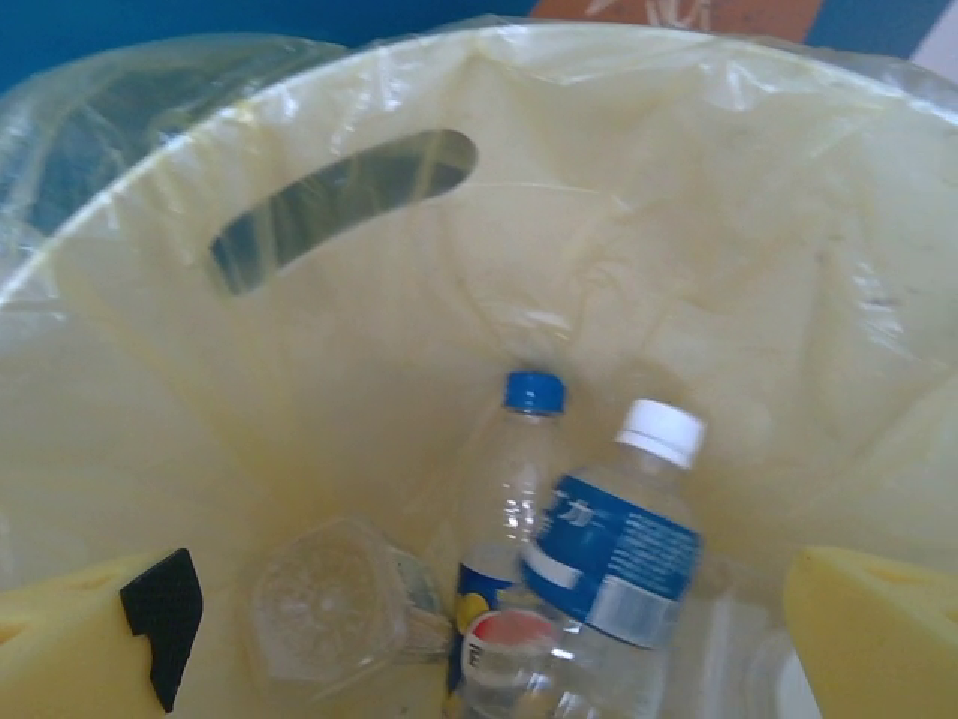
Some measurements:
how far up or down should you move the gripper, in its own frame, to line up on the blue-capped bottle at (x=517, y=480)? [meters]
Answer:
0.101 meters down
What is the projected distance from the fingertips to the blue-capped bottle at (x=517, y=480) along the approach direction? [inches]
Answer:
6.2 inches
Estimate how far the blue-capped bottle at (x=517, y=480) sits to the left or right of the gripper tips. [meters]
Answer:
0.015 meters right
